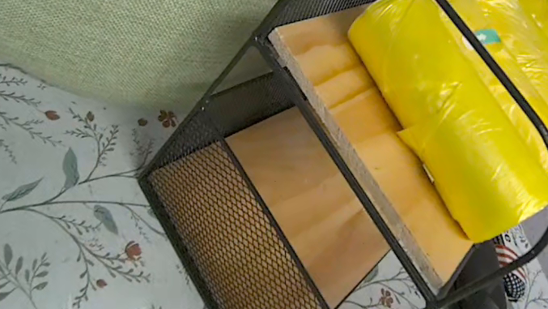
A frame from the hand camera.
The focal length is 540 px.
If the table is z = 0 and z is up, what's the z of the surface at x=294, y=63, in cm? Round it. It's 16 cm up.
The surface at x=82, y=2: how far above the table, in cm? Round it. It's 11 cm up.
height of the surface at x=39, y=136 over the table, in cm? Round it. Its height is 0 cm.
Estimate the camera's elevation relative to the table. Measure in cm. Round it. It's 33 cm up.
